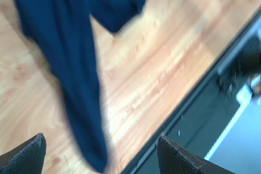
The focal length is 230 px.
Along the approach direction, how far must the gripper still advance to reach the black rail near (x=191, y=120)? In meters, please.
0.250 m
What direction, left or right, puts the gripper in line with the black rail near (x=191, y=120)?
right
